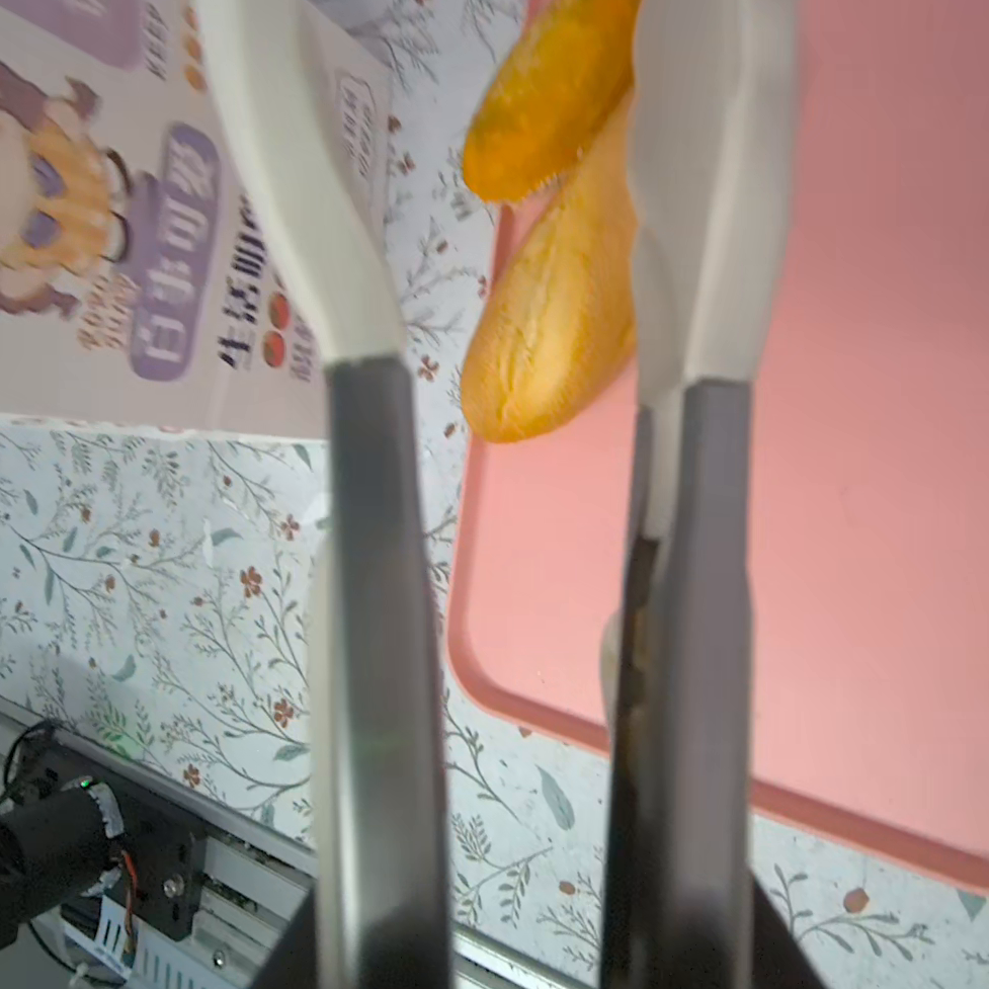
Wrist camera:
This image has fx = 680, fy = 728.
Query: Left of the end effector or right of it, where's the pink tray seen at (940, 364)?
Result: To grasp the pink tray seen at (940, 364), the jaws have to slide right.
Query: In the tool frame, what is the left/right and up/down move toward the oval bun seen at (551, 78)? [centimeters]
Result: To center the oval bun seen at (551, 78) on the tool axis, the gripper moves 0.9 centimeters right and 8.2 centimeters up.
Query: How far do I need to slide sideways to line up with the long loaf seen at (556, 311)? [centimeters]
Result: Seen from the wrist camera, the long loaf seen at (556, 311) is offset from the fingertips by 1.1 centimeters right.
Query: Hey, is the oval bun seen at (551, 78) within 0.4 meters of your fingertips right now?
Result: Yes.
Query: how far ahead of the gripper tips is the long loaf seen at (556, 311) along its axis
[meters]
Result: The approach-axis offset between the TCP and the long loaf seen at (556, 311) is 0.218 meters.
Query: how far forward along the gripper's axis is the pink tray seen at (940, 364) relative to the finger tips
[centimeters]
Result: Only counting the approach direction, the pink tray seen at (940, 364) is forward of the fingertip plane by 18.6 centimeters.
